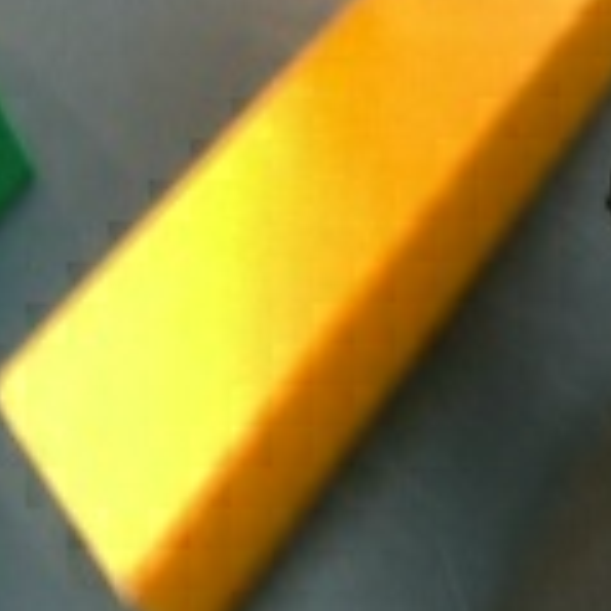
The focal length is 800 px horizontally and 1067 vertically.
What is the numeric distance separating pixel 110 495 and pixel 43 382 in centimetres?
2.0

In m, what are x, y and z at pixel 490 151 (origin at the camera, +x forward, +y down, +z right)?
(0.150, -0.022, 0.036)

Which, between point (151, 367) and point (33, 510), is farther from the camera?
point (33, 510)

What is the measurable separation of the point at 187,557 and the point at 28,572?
1.97 inches

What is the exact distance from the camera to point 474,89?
14.9cm

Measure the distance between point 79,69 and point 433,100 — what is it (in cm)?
10.8

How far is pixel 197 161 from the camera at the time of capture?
199 mm

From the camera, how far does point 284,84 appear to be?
6.18 inches

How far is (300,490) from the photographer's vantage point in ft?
0.515

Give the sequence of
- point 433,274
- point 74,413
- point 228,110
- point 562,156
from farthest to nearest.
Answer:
point 228,110, point 562,156, point 433,274, point 74,413

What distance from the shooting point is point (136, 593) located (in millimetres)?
128

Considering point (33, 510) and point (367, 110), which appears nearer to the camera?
point (367, 110)

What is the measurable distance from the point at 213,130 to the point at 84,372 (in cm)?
7.5

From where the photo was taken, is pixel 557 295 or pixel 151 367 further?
pixel 557 295

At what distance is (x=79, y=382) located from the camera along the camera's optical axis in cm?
14.0

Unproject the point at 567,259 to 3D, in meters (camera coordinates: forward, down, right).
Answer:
(0.174, -0.008, 0.059)

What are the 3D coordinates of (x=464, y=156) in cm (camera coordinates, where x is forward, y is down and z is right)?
(14.5, -2.1, 2.9)

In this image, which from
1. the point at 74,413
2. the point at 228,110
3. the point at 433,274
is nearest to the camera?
the point at 74,413

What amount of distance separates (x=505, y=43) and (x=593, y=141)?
1.72 inches

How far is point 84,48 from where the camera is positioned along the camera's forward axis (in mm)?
219

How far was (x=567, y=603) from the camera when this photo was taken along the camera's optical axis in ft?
0.485

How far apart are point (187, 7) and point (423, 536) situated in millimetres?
125

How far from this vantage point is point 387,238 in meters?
0.140
